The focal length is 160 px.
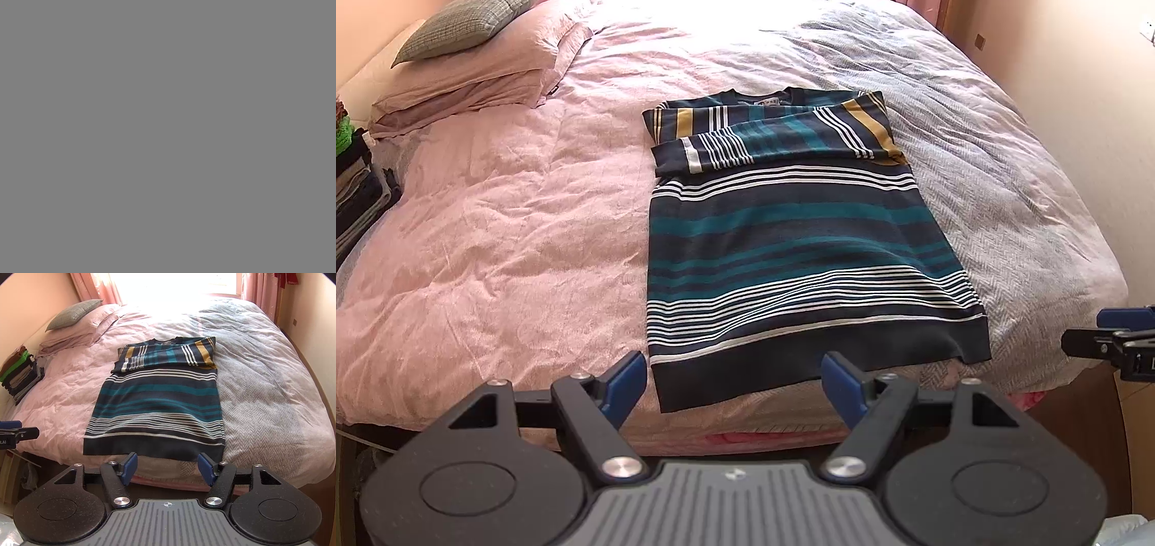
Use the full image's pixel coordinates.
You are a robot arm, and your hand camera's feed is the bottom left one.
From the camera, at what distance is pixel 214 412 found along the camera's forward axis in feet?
1.53

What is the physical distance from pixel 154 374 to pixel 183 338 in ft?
1.01

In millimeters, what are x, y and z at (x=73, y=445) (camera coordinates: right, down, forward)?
(-344, 96, 486)

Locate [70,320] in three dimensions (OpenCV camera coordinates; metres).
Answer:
(-0.736, -0.733, 0.826)

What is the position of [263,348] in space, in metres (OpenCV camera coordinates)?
(0.474, -0.349, 0.616)

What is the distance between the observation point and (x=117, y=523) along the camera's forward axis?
0.146ft

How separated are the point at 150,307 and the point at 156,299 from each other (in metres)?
0.29

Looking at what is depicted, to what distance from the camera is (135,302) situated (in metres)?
1.27

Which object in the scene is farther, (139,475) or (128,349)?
(128,349)

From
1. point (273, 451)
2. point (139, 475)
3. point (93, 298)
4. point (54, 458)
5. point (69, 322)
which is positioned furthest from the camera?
point (93, 298)

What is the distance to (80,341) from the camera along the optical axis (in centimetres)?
93.8

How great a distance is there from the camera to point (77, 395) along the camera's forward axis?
62.0 centimetres

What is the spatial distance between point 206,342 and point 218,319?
375 mm

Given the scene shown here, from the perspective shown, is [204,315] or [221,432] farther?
[204,315]

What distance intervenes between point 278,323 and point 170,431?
2.26 m

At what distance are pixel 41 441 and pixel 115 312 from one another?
1.17 m

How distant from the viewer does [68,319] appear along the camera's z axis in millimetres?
822

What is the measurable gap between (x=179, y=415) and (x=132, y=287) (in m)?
2.02

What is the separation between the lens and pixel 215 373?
0.56 metres

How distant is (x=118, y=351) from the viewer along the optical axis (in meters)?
0.79

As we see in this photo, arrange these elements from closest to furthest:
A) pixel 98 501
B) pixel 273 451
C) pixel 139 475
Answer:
pixel 98 501 < pixel 273 451 < pixel 139 475

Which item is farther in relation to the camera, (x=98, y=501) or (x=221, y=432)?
(x=221, y=432)

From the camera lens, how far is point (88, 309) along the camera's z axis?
920mm
